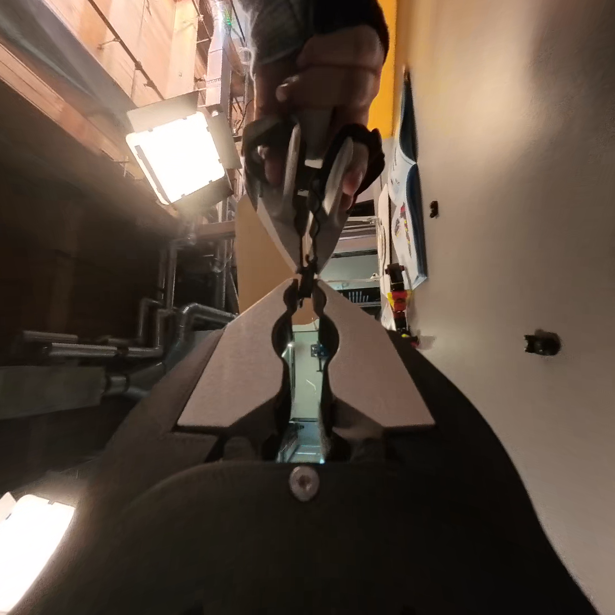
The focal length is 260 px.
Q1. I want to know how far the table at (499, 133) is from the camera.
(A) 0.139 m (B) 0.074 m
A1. (A)

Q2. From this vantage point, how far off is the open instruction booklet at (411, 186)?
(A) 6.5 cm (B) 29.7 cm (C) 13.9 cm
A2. (B)

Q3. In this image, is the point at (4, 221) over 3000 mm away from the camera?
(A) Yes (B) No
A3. (B)

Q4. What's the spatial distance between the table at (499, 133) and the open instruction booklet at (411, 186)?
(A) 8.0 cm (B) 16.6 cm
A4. (B)

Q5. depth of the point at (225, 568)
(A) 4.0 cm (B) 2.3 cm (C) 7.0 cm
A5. (A)

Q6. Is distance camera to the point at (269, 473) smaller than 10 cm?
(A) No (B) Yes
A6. (B)

